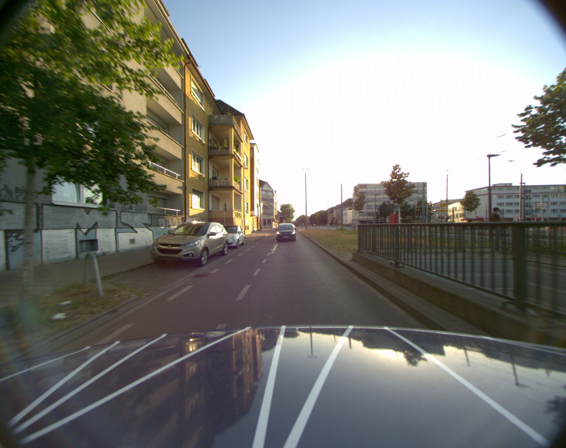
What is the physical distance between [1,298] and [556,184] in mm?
130544

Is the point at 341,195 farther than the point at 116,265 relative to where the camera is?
Yes

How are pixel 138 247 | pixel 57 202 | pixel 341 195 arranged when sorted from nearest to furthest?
pixel 57 202, pixel 138 247, pixel 341 195

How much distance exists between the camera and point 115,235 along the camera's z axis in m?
9.60

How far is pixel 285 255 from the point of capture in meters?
10.7

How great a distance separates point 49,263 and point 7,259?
1.04 meters

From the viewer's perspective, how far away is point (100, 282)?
211 inches

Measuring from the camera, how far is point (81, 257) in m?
7.99

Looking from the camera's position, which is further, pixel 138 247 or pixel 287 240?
pixel 287 240

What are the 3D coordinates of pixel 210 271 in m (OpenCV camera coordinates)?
(-2.74, 1.69, 7.43)

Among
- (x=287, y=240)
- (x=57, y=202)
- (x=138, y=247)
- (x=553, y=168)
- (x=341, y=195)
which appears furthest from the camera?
(x=341, y=195)

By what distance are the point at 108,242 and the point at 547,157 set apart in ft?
56.7

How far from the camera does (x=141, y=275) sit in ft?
21.2

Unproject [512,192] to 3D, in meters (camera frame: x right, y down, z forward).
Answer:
(87.40, -12.82, 76.14)

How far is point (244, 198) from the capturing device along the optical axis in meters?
25.5

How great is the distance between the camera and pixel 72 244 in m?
7.67

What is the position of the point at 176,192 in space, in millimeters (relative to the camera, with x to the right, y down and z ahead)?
(-8083, -2499, 14938)

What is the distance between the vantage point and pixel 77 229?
25.4 feet

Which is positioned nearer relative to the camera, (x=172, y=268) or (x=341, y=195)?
(x=172, y=268)

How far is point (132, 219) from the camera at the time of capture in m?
10.6

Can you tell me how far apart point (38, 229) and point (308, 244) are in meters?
14.0

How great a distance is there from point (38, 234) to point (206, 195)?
14.1 m

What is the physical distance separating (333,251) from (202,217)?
13.6 metres
